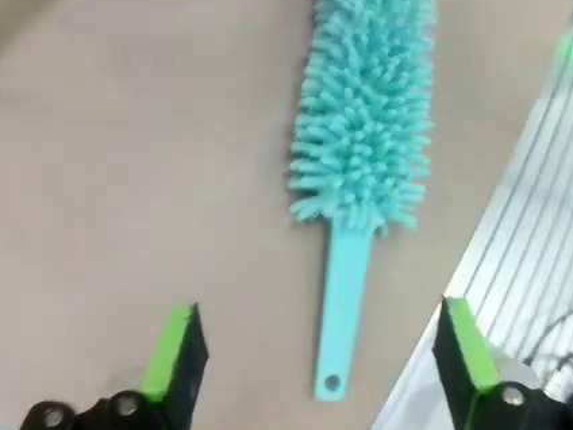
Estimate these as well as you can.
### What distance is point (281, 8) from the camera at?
~40.7 cm

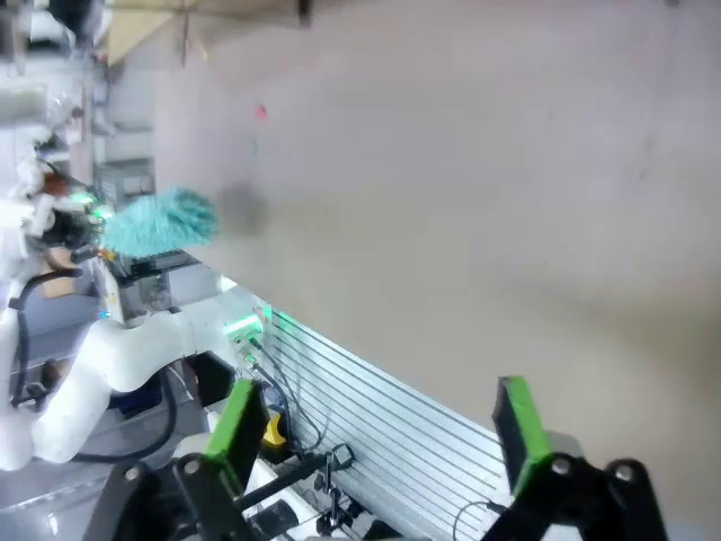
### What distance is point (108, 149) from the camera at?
~331.7 cm

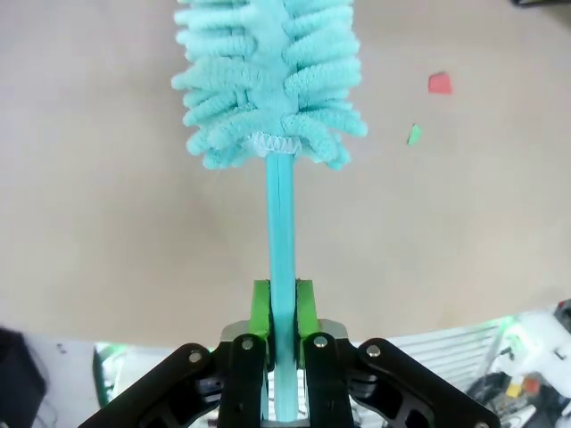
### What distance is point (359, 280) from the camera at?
~31.4 cm

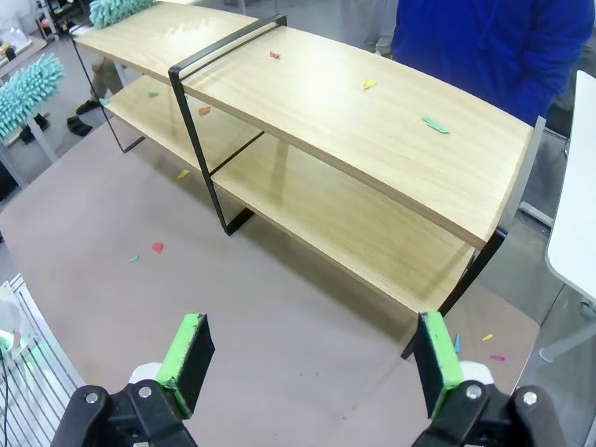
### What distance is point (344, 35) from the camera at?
~279.8 cm

